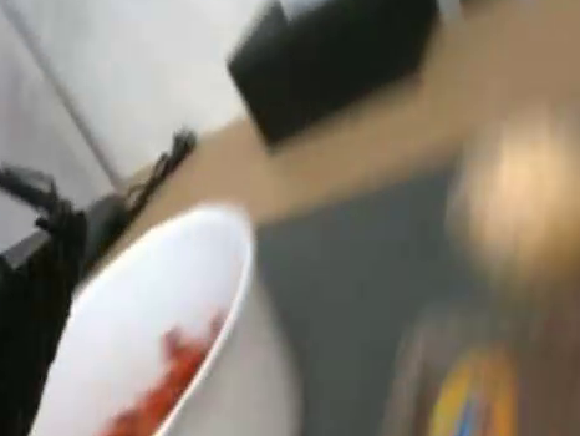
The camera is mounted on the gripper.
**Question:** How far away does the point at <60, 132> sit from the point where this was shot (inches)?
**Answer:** around 41.1 in

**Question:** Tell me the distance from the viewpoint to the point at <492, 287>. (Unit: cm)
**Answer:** around 35.2 cm

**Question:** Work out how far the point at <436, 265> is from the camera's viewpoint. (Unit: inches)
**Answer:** around 15.6 in

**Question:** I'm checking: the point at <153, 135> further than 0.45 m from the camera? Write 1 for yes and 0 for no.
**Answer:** 1

